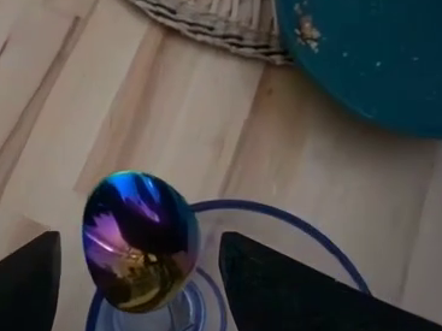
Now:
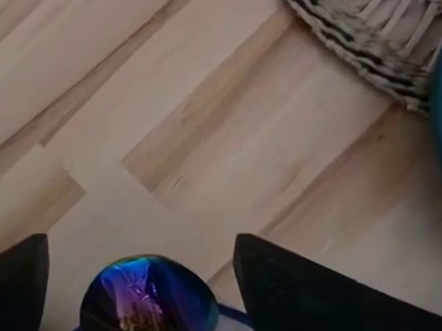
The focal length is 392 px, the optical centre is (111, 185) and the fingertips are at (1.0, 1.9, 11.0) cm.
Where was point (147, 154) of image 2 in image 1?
[95, 172]
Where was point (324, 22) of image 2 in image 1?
[187, 23]
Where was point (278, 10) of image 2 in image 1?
[150, 26]
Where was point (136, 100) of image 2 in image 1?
[67, 132]
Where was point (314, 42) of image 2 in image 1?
[188, 40]
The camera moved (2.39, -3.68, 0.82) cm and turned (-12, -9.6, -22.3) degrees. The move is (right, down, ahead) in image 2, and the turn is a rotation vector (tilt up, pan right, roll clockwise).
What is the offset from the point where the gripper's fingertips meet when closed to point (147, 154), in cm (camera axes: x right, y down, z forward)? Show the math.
Match in image 1: (95, 172)
Lens distortion: small
Corrected for the turn = (95, 172) rotated by (12, 9.6, 22.3) degrees = (183, 97)
Parallax in y = 97 - 154 = -57 px
Pixels from centre = 97 - 185 = -88 px
Depth = (focal length * move down - pixels from centre * move ahead) / parallax = (392 * (-3.68) - (-88) * 0.82) / (-57) = (-1442.56 - (-72.16)) / (-57) = -1370.4 / (-57) = 24.0 cm
Right of the camera = (x - centre x) * depth / focal length = (147 - 111) * 24.0 / 392 = 2.2 cm
Down from the camera = (y - centre y) * depth / focal length = (154 - 185) * 24.0 / 392 = -1.9 cm
From the fingertips = (right, down, depth) - fingertips = (2.2, -1.9, 24.0) - (1.0, 1.9, 11.0) = (1.2, -3.8, 13.0) cm
Would closing now pinch that exact spot? no
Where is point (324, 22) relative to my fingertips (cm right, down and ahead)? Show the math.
Match in image 1: (187, 23)
Lens distortion: small
Corrected for the turn = (187, 23) rotated by (12, 9.6, 22.3) degrees = (355, -32)
Parallax in y = -32 - 22 = -54 px
Pixels from centre = -32 - 185 = -217 px
Depth = (focal length * move down - pixels from centre * move ahead) / parallax = (392 * (-3.68) - (-217) * 0.82) / (-54) = (-1442.56 - (-177.94)) / (-54) = -1264.62 / (-54) = 23.4 cm
Right of the camera ≈ 13.0 cm
Down from the camera ≈ -9.9 cm
From the fingertips = (right, down, depth) - fingertips = (13.0, -9.9, 23.4) - (1.0, 1.9, 11.0) = (12.0, -11.8, 12.4) cm
Would closing now pinch that exact spot? no
